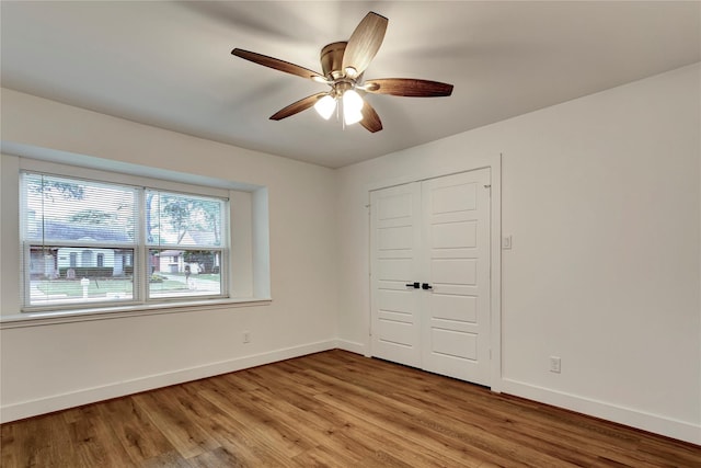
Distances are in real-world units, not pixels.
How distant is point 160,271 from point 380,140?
110 inches

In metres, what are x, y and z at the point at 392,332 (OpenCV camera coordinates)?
(0.50, 1.18, 4.25)

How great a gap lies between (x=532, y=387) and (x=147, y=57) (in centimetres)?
383

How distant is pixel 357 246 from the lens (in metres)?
4.71

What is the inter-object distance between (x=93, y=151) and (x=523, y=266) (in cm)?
388

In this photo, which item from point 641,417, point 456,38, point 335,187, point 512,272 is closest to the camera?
point 456,38

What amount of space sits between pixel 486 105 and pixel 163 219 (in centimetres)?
348

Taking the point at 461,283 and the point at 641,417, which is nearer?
the point at 641,417

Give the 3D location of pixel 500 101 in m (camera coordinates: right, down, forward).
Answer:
(1.22, -1.08, 2.90)

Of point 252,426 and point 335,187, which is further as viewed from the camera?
point 335,187

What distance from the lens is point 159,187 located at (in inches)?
152

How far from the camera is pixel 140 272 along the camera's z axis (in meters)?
3.71

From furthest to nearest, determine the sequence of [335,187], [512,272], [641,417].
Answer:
[335,187]
[512,272]
[641,417]

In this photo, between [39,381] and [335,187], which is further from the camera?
[335,187]

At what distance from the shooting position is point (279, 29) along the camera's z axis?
6.48 feet

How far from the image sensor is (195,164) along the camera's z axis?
12.1 feet

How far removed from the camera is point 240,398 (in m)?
3.16

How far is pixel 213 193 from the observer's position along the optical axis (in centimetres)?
429

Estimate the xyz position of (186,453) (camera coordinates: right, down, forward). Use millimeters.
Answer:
(-1044, 1397, 2266)

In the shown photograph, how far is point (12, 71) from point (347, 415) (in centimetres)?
342

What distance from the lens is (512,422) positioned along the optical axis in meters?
2.65

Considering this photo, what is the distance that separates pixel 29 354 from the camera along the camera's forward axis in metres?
2.80

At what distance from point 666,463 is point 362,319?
305 centimetres
